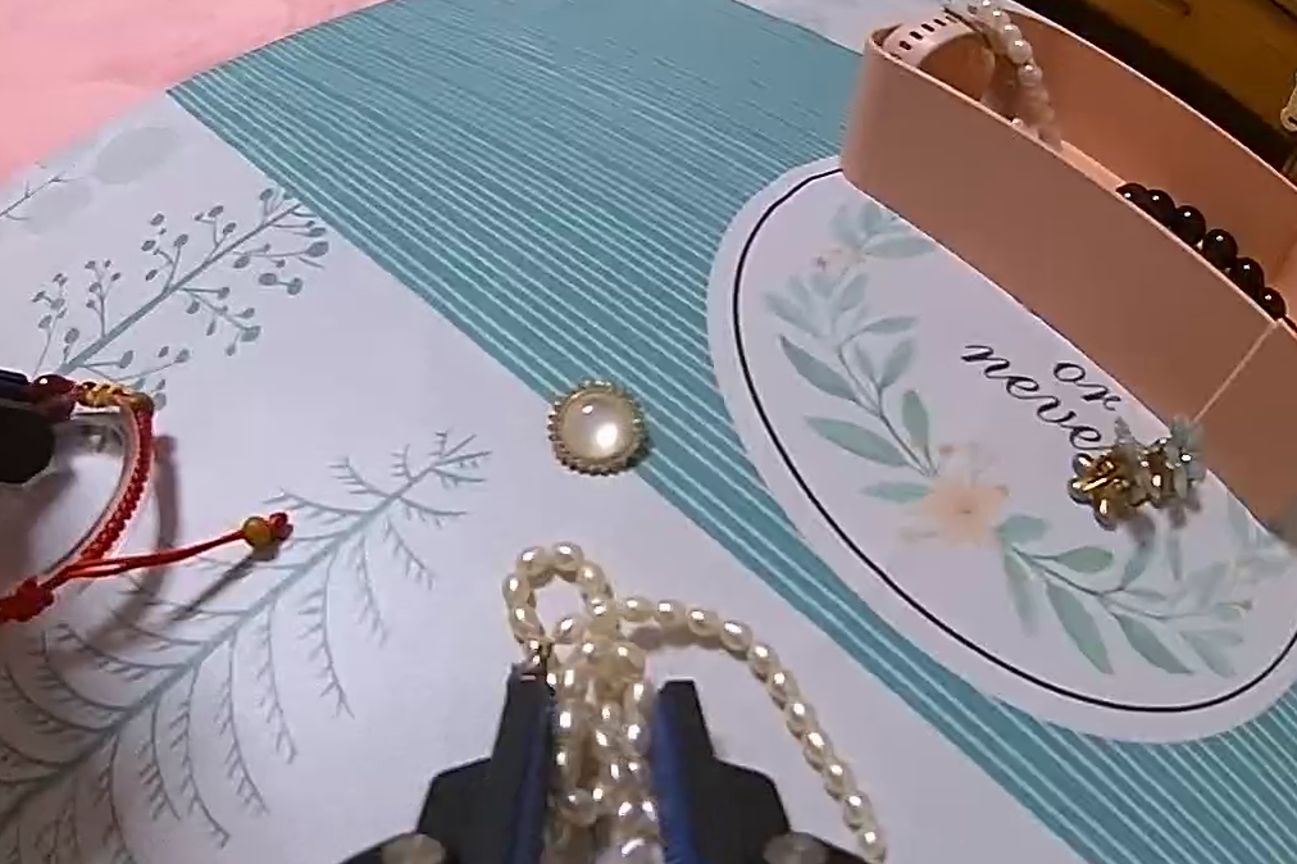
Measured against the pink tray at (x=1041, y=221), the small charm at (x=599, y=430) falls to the left in the image.
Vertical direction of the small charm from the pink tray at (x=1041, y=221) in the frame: down
